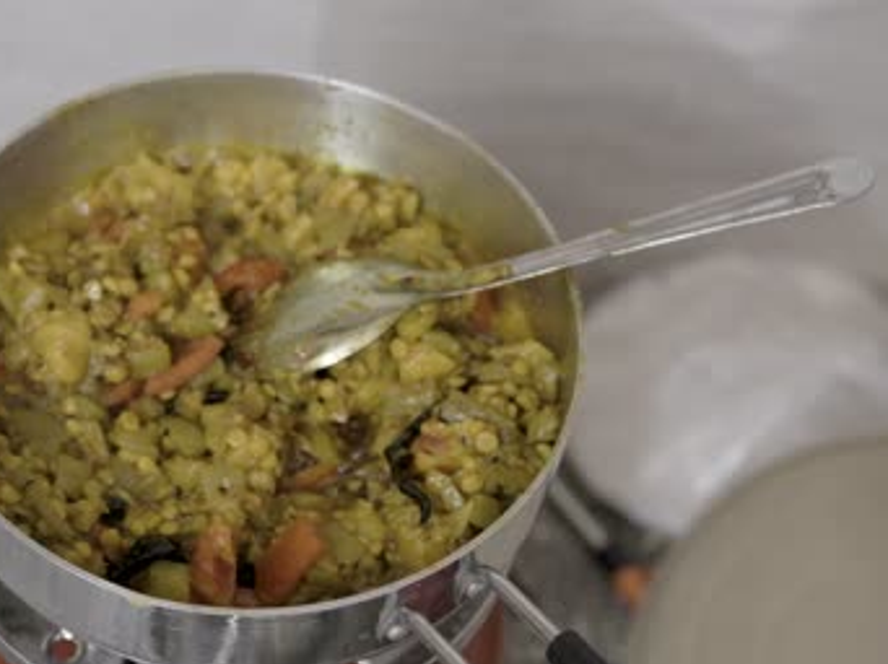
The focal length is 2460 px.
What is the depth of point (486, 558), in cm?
63.9
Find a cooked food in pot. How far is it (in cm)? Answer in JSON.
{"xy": [224, 434], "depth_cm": 67.6}
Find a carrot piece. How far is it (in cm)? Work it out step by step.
Pixel: (286, 561)
Edges: (260, 603), (312, 522)
Apparent size = √((312 - 260)² + (603 - 522)²) = 96 px
Real size ≈ 2.6 cm
Distance from the camera = focal length × real size / apparent size = 2460 × 2.6 / 96 = 66.6 cm
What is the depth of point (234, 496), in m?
0.672
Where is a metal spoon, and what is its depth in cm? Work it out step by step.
Pixel: (395, 289)
Edges: (245, 335), (873, 175)
Apparent size = √((873 - 245)² + (335 - 175)²) = 648 px
Real size ≈ 18.3 cm
Distance from the camera = focal length × real size / apparent size = 2460 × 18.3 / 648 = 69.5 cm
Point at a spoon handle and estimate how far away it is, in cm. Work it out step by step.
Pixel: (671, 226)
Edges: (406, 284), (873, 175)
Apparent size = √((873 - 406)² + (284 - 175)²) = 480 px
Real size ≈ 13.0 cm
Distance from the camera = focal length × real size / apparent size = 2460 × 13.0 / 480 = 66.6 cm
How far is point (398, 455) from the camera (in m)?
0.680
